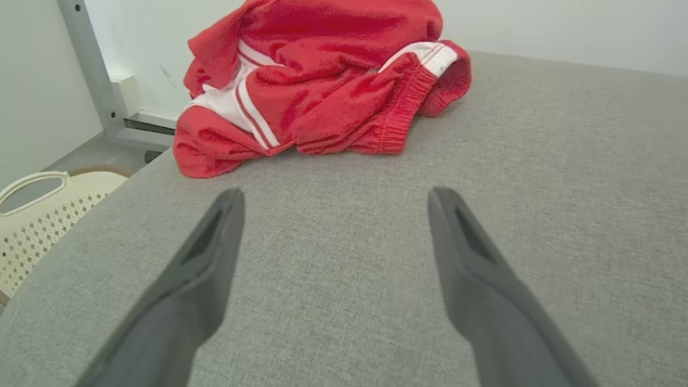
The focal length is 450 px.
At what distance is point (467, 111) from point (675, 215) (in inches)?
6.57

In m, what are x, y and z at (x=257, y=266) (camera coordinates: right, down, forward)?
(-0.052, 0.044, 0.267)

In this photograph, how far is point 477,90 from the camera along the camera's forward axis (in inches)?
16.34

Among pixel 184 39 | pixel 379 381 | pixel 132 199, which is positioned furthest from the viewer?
pixel 184 39

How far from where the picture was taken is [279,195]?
310 mm

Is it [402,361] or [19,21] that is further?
[19,21]

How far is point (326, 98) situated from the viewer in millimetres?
319

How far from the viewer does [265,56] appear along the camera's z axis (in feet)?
1.195

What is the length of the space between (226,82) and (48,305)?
20.6cm

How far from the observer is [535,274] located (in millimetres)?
246

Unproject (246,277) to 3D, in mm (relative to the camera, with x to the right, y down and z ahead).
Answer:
(-57, 49, 263)

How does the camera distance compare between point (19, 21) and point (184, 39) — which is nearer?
point (19, 21)

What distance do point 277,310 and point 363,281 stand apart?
50 millimetres

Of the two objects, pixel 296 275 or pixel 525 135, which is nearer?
pixel 296 275

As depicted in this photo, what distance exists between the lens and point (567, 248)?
257mm

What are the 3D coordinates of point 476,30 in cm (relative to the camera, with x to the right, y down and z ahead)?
(19.8, -24.5, 67.9)

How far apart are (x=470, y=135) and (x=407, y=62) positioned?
0.241 feet

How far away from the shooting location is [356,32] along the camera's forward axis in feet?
1.142

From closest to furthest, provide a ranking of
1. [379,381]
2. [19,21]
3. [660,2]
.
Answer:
[379,381], [660,2], [19,21]

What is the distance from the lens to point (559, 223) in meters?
0.271

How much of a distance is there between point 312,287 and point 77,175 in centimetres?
63.7

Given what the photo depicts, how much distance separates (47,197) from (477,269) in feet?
2.632

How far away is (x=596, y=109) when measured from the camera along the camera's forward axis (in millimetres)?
375
